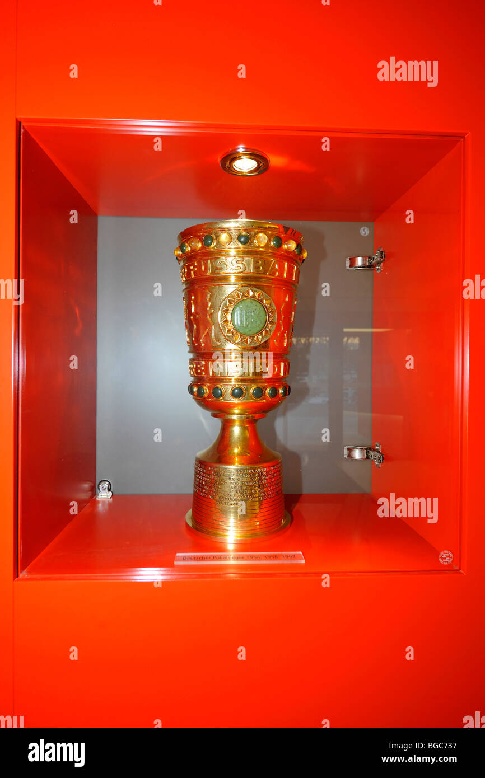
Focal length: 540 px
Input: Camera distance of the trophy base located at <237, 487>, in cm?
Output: 88.6 centimeters
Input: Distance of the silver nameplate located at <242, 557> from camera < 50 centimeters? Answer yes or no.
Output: no
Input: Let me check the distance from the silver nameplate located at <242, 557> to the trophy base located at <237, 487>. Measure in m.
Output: 0.119 meters
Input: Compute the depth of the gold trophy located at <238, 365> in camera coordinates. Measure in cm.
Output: 84.9 centimeters
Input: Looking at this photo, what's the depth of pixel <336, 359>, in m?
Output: 1.149 meters
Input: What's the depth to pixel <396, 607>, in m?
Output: 0.769 meters
